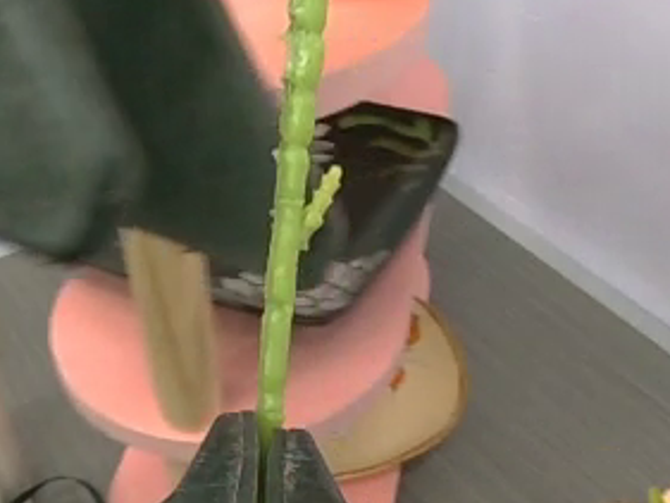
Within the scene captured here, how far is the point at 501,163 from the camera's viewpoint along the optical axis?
861 millimetres

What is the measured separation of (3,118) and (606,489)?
22.86 inches

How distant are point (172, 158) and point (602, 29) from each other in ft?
1.995

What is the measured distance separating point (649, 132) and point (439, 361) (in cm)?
23.9

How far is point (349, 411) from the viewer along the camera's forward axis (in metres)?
0.418

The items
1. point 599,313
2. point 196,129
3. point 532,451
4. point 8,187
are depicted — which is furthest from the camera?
point 599,313

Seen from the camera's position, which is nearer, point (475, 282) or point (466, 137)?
point (475, 282)

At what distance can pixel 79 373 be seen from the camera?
42.9cm

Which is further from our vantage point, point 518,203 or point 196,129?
point 518,203

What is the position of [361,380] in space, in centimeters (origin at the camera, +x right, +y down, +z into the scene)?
(1.2, 5.9, 42.5)

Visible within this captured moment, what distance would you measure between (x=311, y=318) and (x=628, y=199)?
16.24 inches

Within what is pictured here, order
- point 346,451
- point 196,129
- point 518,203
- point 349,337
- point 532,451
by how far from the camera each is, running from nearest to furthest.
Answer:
point 196,129, point 349,337, point 346,451, point 532,451, point 518,203

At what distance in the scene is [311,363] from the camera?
0.431m

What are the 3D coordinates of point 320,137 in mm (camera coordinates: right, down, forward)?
(-9, -67, 562)

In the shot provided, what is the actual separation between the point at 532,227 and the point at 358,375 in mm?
452

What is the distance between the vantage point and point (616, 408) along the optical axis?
66.5 centimetres

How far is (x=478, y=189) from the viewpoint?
0.903m

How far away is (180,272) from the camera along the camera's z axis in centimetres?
34.8

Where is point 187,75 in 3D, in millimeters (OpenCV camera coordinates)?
(-27, -31, 169)

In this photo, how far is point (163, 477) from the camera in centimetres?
58.0

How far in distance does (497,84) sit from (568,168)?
10.0cm

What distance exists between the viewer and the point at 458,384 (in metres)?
0.616

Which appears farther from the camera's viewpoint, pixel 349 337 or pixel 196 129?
pixel 349 337
